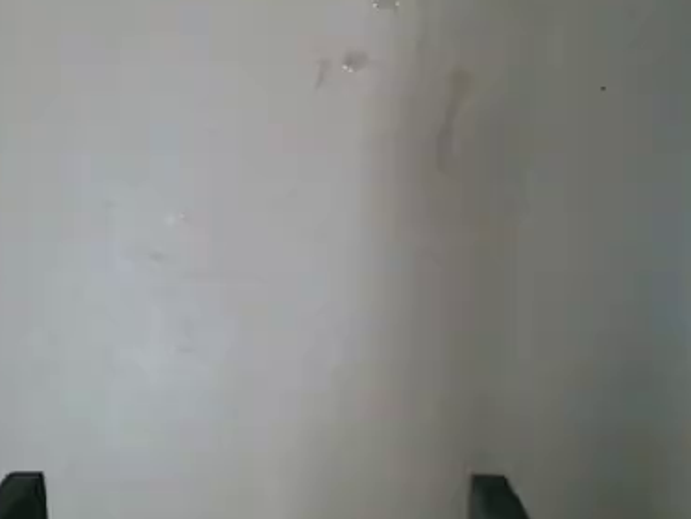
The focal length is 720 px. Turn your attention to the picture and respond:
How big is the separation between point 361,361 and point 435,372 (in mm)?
61

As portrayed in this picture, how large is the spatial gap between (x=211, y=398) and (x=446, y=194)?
0.252 m

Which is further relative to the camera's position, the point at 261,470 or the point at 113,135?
the point at 261,470

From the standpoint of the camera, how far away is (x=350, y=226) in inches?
22.33

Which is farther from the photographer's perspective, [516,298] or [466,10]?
[516,298]

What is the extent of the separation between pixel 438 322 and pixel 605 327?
0.442 feet

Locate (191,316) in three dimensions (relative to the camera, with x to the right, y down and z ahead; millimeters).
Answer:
(-125, 46, 574)

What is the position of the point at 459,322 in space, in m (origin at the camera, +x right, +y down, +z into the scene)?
(0.091, 0.051, 0.586)

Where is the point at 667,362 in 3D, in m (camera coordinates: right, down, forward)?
(0.262, 0.085, 0.601)

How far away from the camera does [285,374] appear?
58.7cm

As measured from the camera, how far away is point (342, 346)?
1.918 ft

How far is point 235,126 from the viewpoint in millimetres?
549

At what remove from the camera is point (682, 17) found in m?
0.551

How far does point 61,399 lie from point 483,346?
0.349m

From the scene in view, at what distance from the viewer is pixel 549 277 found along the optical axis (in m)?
0.583

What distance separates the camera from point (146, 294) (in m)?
0.569

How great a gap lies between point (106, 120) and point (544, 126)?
338 millimetres

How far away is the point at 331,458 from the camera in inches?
23.69

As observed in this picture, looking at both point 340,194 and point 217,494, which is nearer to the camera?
point 340,194

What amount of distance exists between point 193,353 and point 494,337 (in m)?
0.245

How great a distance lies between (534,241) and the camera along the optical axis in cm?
57.7
